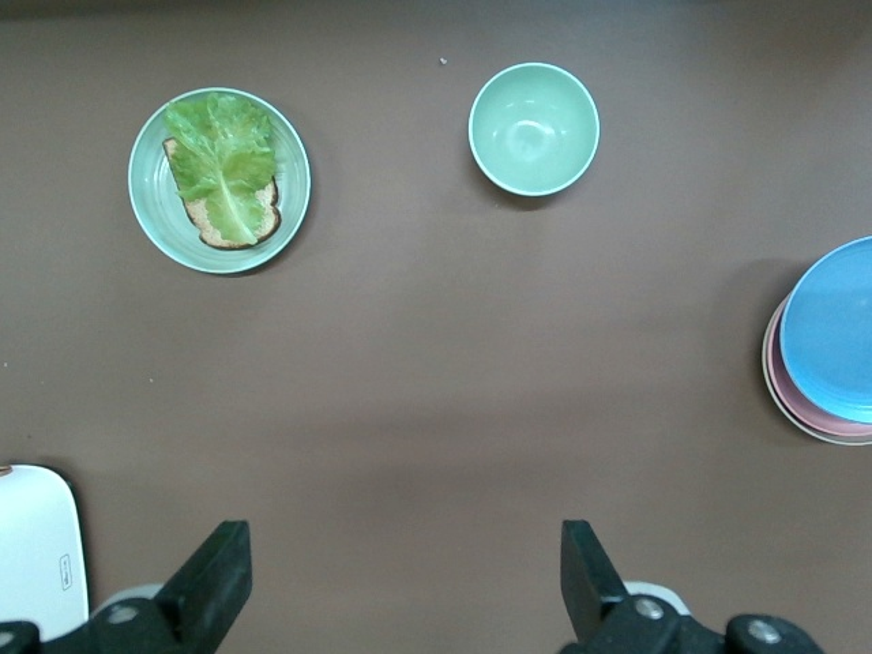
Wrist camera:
[request] Which way should the gripper drift, left or right, to bump into the blue plate at (827, 312)?
Options: left | right
[reply] right
[request] To drag the blue plate at (827, 312) away from the centre of the photo, which way should it be pulled, left or right?
Options: right | left
[reply] right
